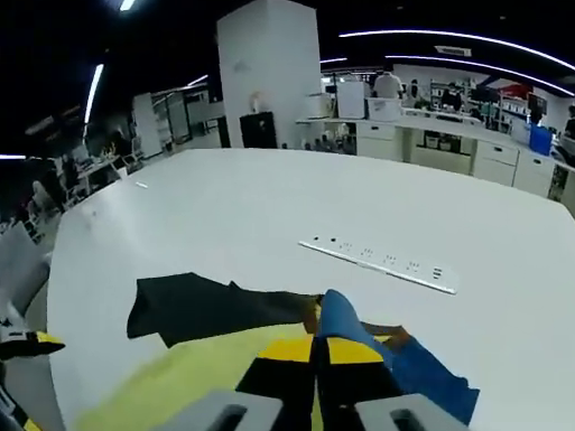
> Where along the depth axis is the surface at (385,395), counting from the camera?
57 mm.
> Figure out the depth difference between the surface at (230,235) and the closer surface at (258,272)
115 mm.
> The surface at (254,62) — depth?
2382 mm.
> What distance separates the surface at (246,250) from the camera?
455 mm.
> Tell me the distance between the camera and the surface at (262,118).
2467 mm.
> Would you say the surface at (511,274) lies more than 150 mm from where the camera is?
Yes.
> Calculate the distance from the surface at (246,250) to the surface at (258,272).
76 mm.
